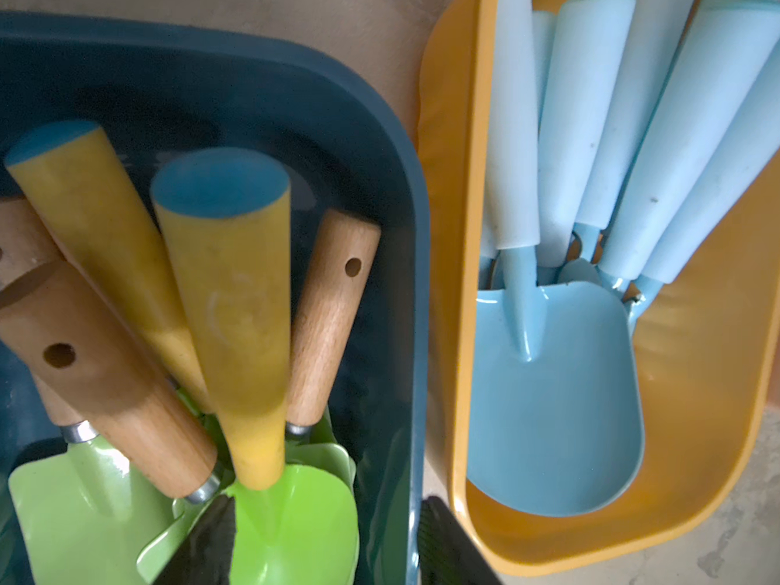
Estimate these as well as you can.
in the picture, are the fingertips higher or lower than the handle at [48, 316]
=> lower
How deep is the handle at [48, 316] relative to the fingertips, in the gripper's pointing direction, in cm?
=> 2cm
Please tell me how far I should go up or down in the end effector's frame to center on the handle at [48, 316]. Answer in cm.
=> 4cm up
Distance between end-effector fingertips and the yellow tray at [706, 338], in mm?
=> 215mm
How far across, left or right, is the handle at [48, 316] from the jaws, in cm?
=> 7cm left
